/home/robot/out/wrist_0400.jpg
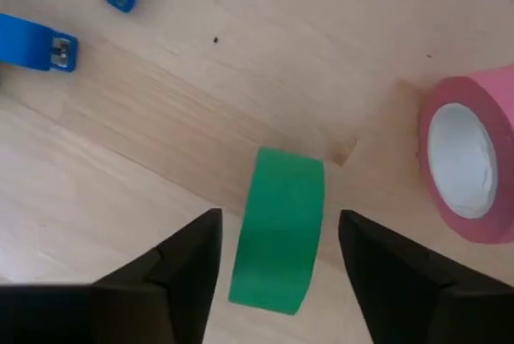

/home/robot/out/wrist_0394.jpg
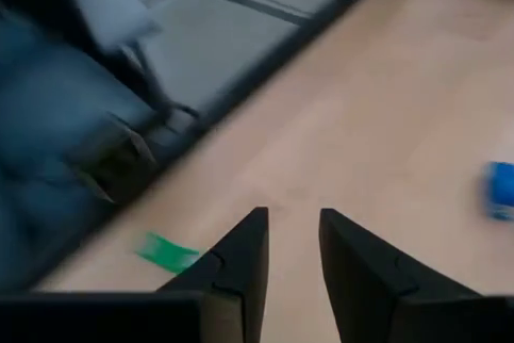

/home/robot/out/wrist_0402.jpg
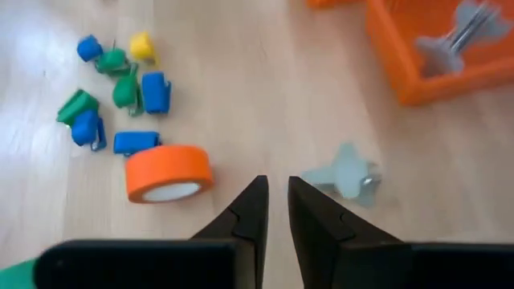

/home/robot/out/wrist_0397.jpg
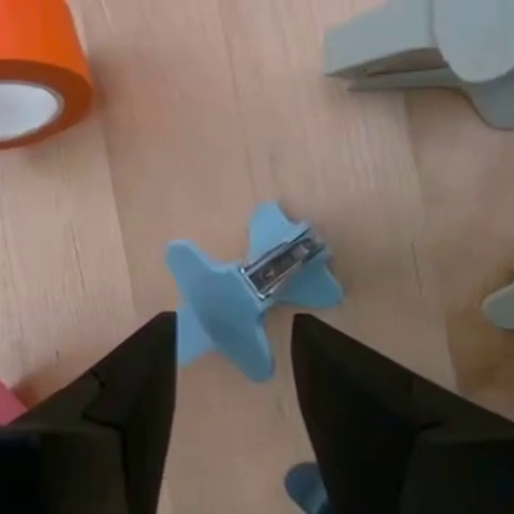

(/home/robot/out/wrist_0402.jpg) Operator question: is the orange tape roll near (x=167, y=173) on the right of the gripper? Nope.
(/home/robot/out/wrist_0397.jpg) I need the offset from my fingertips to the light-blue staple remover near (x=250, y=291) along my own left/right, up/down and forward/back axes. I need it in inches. 0.1 inches to the right, then 0.4 inches up, then 0.1 inches forward.
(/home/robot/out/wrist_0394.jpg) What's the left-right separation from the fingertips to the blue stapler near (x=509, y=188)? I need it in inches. 5.7 inches to the right.
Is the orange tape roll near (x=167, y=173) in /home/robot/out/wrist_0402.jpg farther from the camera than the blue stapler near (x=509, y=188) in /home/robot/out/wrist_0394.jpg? Nope.
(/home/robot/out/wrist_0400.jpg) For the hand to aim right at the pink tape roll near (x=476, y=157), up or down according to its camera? Up.
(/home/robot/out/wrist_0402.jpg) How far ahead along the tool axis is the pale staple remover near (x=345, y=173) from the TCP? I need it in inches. 2.7 inches.
